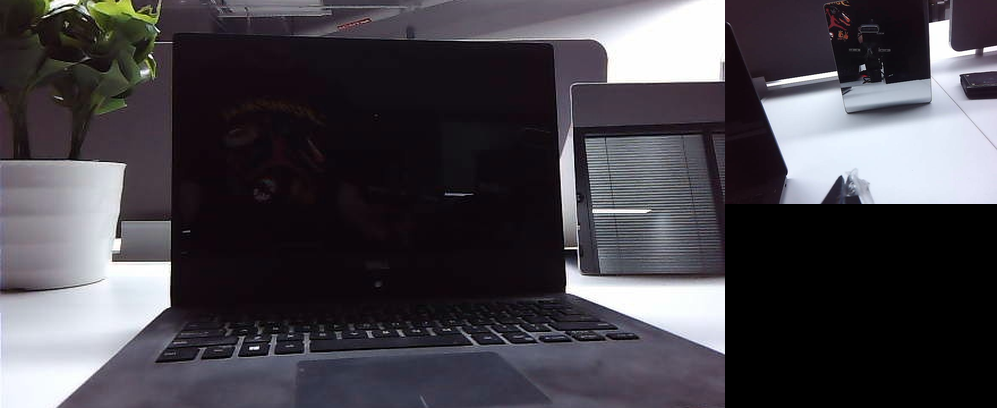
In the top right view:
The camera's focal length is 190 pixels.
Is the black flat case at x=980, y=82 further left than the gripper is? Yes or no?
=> No
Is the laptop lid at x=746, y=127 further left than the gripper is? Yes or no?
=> Yes
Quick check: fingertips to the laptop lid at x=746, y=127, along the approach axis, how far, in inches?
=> 4.8in
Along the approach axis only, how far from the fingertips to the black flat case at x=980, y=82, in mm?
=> 327mm
